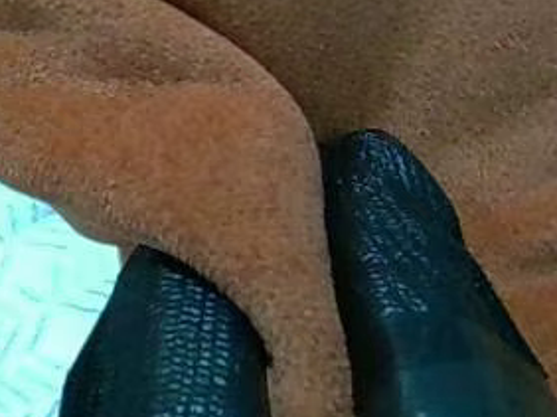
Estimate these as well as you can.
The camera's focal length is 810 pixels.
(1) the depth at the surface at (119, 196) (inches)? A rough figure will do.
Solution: 3in.
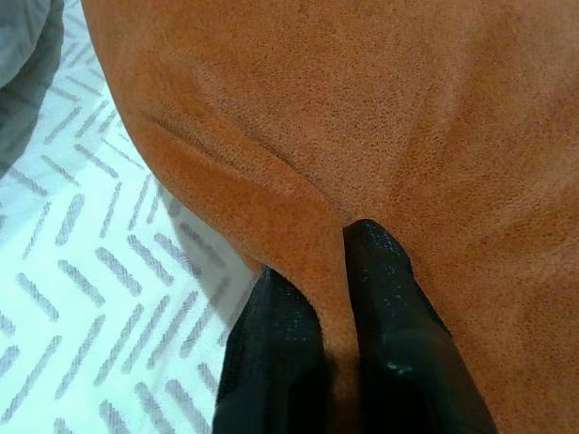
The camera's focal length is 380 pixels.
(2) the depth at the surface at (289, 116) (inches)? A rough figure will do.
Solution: 4in.
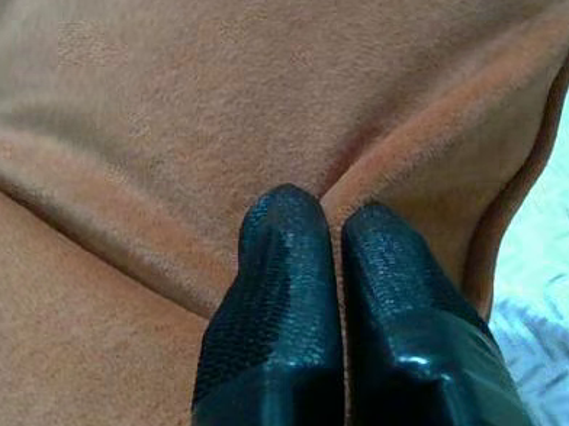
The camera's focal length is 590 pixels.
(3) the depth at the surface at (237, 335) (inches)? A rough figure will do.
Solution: 3in.
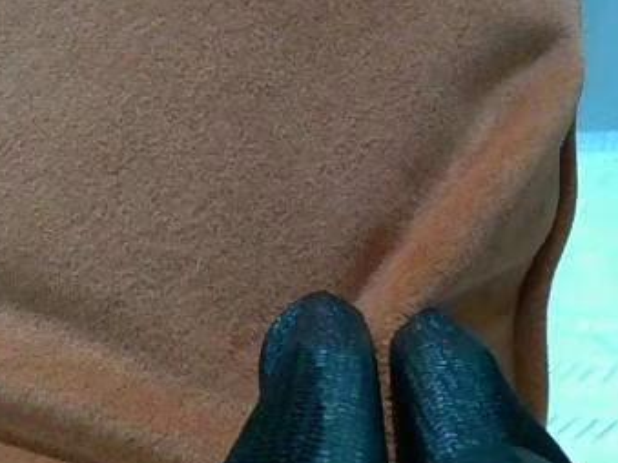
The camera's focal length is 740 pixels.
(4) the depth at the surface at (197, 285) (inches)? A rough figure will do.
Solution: 4in.
